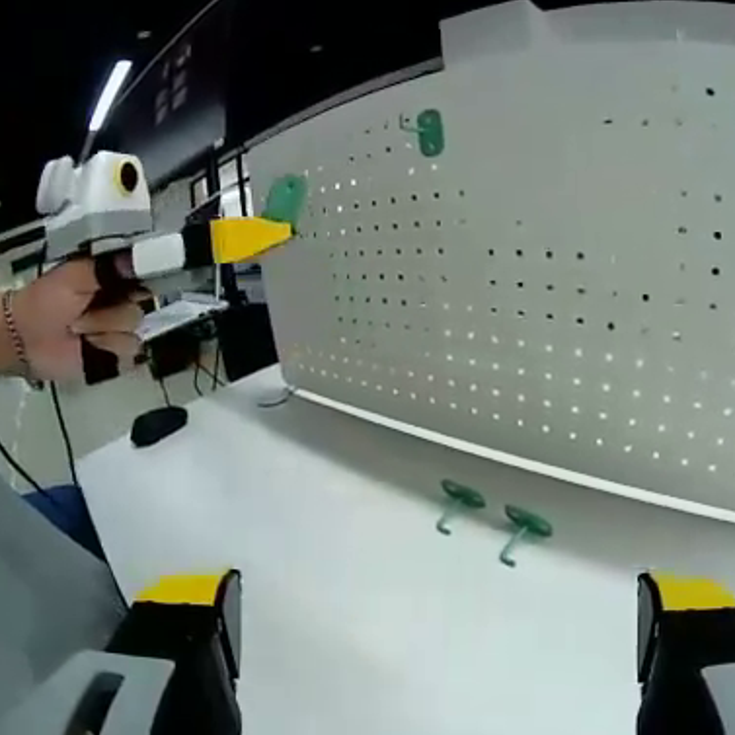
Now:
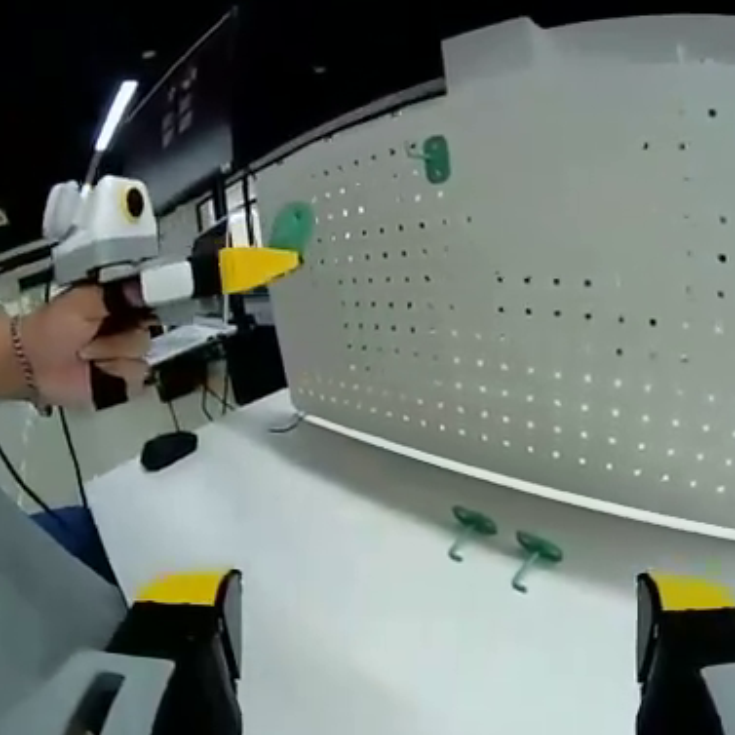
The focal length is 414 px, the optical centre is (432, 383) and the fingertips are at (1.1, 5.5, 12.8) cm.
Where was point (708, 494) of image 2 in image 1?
[699, 472]
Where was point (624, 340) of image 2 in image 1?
[617, 314]
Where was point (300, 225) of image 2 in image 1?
[293, 195]
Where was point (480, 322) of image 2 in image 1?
[472, 295]
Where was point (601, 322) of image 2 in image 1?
[594, 297]
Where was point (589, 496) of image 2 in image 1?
[579, 471]
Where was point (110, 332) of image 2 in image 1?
[100, 306]
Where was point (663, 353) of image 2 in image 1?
[656, 329]
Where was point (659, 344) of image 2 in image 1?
[652, 319]
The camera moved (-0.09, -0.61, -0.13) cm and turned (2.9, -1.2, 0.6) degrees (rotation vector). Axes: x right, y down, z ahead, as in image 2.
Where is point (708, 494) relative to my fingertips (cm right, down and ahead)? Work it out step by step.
Same point in image 1: (699, 472)
Lens distortion: too large to triangulate
Depth by eye: about 28.0 cm
Right of the camera: about 23.0 cm
Down from the camera: about 9.2 cm
Offset = (right, down, depth) - fingertips = (23.0, 9.2, 28.0) - (1.1, 5.5, 12.8) = (21.9, 3.7, 15.2) cm
Would closing now pinch that exact spot? no
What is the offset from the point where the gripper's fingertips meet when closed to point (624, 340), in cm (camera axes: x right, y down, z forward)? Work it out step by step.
Same point in image 1: (617, 314)
Lens distortion: too large to triangulate
Depth by eye: about 29.0 cm
Right of the camera: about 14.7 cm
Down from the camera: about -3.3 cm
Offset = (right, down, depth) - fingertips = (14.7, -3.3, 29.0) - (1.1, 5.5, 12.8) = (13.6, -8.8, 16.2) cm
Would closing now pinch that exact spot? no
